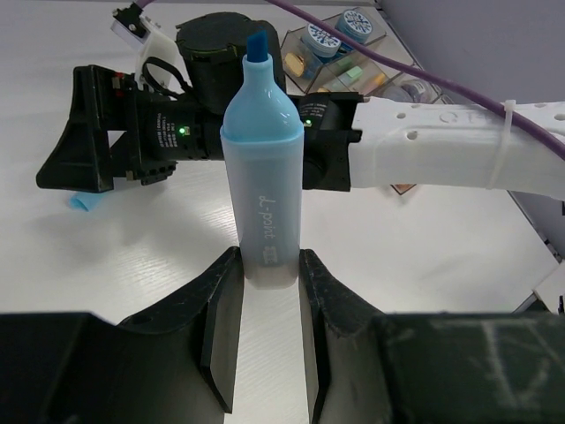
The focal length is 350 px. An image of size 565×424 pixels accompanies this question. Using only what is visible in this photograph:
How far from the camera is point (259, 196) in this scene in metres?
0.102

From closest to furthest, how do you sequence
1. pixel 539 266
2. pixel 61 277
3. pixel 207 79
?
pixel 207 79
pixel 61 277
pixel 539 266

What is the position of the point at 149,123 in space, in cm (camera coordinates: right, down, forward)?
(-11.8, -8.2, 29.9)

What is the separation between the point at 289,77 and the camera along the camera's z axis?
586 mm

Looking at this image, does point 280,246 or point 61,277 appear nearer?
point 280,246

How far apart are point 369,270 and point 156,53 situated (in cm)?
36.4

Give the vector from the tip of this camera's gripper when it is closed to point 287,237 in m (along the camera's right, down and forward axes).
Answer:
(0.007, -0.009, -0.031)

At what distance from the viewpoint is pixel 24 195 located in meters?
0.350

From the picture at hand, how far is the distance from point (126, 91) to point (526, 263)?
27.40 inches

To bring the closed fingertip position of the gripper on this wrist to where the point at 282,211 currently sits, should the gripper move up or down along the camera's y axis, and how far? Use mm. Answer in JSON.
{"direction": "up", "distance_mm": 18}

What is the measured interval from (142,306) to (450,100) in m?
0.760

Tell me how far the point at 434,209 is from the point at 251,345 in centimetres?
39.5

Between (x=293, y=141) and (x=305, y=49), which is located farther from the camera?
(x=305, y=49)

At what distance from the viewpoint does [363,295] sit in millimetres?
458

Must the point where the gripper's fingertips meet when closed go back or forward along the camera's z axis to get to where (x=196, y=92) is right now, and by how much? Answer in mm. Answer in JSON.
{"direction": "forward", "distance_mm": 120}

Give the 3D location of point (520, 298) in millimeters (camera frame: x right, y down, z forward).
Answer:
(400, 138, 581)

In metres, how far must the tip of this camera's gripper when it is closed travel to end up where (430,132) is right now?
0.172

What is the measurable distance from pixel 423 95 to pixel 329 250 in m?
0.361

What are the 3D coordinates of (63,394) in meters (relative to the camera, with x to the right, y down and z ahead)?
(-0.022, 0.018, 0.034)

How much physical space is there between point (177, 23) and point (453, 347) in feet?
2.063

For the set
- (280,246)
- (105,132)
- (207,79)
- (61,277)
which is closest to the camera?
(280,246)

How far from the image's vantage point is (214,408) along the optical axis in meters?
0.087

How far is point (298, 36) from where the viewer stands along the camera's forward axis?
559 mm

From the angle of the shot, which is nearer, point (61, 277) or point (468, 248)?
point (61, 277)

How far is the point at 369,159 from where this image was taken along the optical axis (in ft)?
0.879

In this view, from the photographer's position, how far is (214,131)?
294 millimetres

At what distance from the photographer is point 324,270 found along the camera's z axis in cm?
11.2
